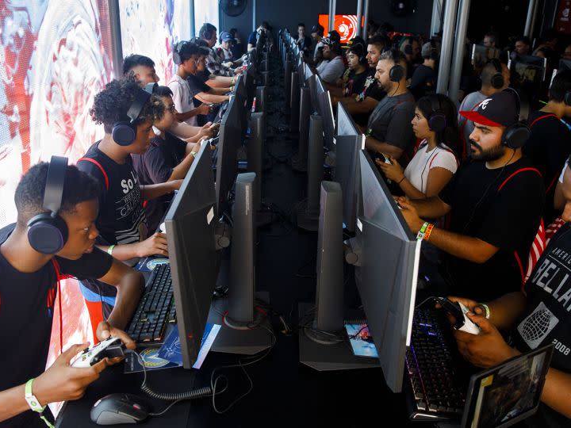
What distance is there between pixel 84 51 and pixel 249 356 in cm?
238

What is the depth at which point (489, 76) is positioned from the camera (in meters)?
4.14

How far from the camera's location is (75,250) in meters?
1.44

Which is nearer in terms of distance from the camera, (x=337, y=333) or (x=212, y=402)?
(x=212, y=402)

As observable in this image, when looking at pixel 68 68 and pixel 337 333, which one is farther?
pixel 68 68

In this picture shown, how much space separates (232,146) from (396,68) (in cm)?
161

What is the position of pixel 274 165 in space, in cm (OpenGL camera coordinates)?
(-9, 41, -391)

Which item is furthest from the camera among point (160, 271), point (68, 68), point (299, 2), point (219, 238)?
point (299, 2)

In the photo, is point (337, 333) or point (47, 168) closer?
point (47, 168)

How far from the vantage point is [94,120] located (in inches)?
94.0

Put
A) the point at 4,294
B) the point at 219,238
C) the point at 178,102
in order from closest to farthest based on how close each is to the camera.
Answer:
the point at 4,294 < the point at 219,238 < the point at 178,102

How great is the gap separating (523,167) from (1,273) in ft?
6.30

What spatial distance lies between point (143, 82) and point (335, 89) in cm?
290

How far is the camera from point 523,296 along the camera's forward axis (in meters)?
1.66

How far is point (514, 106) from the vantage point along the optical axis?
210 centimetres

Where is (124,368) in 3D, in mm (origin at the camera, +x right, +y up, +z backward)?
(-508, -490, -1483)

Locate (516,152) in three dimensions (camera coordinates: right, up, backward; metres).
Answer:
(0.99, 0.26, -2.04)

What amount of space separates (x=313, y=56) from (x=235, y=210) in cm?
843

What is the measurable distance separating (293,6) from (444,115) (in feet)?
46.7

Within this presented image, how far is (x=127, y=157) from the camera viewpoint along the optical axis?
2.30 m

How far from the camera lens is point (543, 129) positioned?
324 centimetres

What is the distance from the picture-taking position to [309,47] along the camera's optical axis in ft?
36.0

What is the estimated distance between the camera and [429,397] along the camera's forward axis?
4.40 feet
